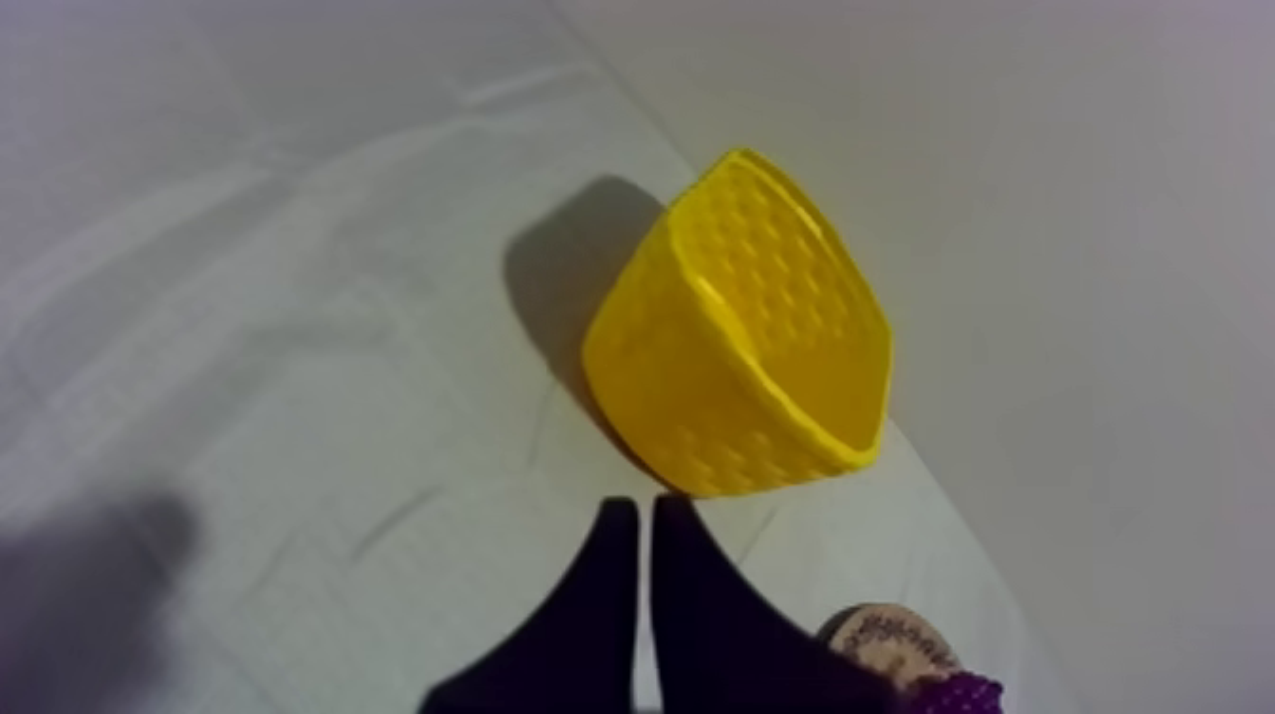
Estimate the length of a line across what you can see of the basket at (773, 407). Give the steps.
Physical size ≈ 17.0 cm
Edges: (644, 240), (848, 469)
Size in the image = sqrt((848 - 644)^2 + (469 - 240)^2) = 307 px
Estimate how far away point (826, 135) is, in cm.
66.1
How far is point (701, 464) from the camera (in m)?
0.422
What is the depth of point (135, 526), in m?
0.223
